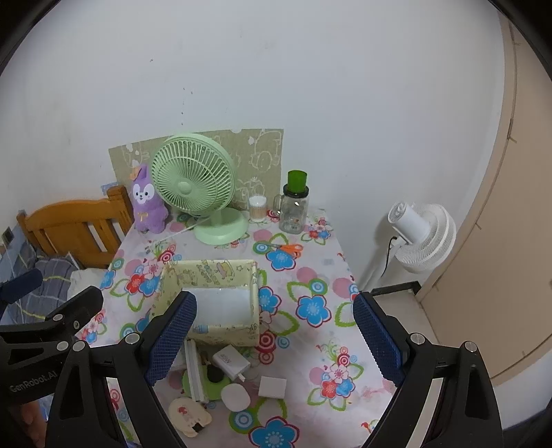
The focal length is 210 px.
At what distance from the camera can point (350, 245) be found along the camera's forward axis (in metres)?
0.920

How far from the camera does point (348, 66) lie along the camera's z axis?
442 millimetres

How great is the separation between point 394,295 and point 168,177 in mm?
1500

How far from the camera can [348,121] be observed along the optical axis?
1.854 feet

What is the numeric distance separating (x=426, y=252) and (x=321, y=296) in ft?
1.481

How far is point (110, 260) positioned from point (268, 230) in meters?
0.785

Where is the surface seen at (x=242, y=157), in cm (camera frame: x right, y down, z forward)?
(-10.0, -24.4, 62.2)

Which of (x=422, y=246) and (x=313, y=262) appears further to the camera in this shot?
(x=422, y=246)

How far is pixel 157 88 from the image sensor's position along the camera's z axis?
17.04 inches

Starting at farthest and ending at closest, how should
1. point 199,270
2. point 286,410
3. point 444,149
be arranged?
point 444,149, point 199,270, point 286,410

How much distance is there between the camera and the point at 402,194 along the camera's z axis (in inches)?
29.93

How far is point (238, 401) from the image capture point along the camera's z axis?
28.2cm

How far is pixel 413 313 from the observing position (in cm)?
117.5

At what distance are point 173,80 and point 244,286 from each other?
59.9cm

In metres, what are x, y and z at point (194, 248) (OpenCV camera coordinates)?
(-0.233, 0.038, 0.585)

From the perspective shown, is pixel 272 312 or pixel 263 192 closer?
pixel 272 312

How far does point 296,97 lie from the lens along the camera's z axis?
20.07 inches

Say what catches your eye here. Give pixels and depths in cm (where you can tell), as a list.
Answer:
- cream bear-shaped compact [190,415]
- white round puck [235,396]: 28.7 cm
- empty cream patterned box [224,336]: 33.6 cm
- white cube [273,388]: 29.9 cm
- white fan [419,234]: 63.8 cm
